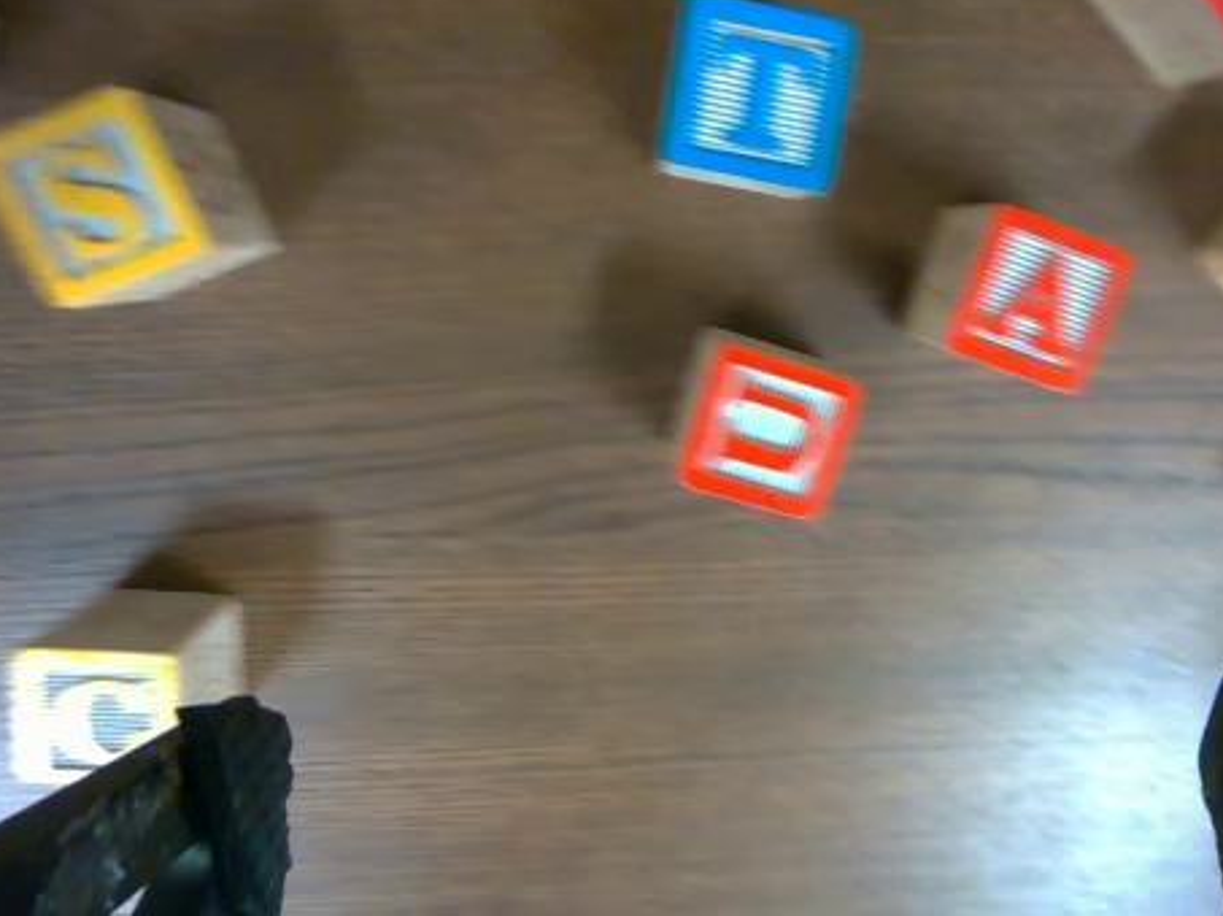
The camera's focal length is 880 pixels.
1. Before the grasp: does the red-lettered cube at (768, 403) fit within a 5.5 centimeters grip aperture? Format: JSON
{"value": true}
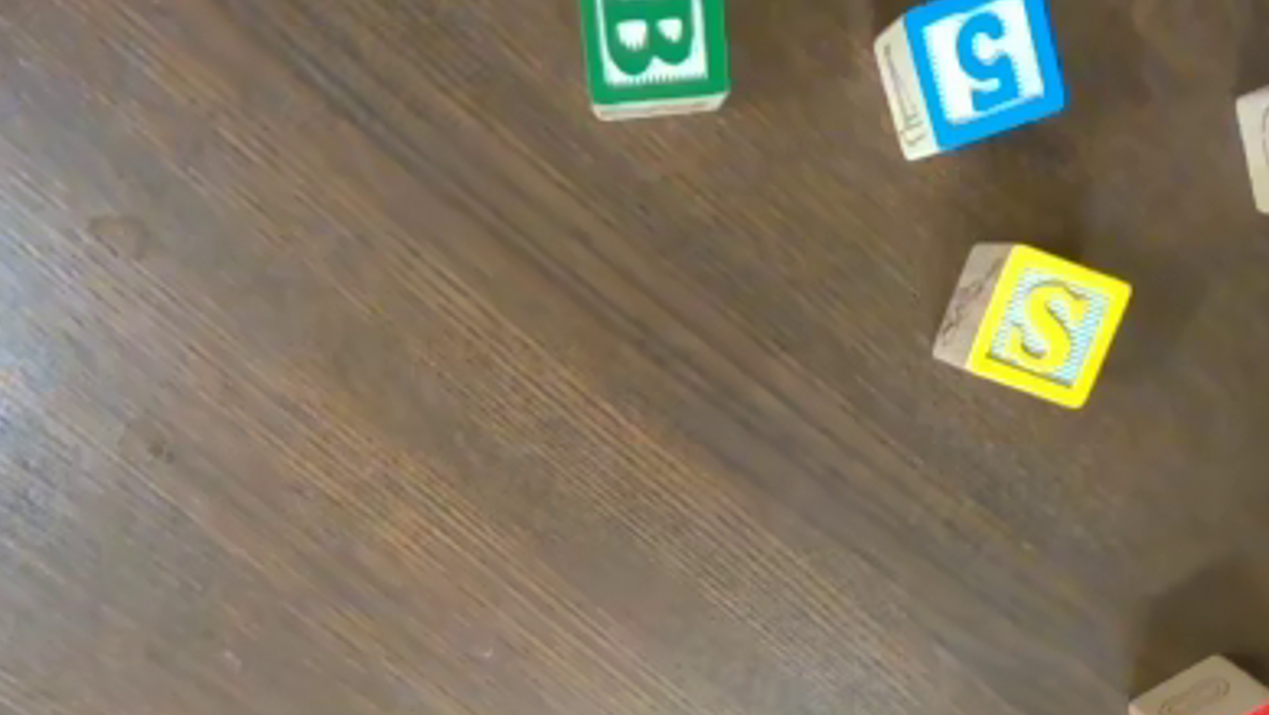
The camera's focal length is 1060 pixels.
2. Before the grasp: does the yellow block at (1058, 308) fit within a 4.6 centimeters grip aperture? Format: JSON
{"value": true}
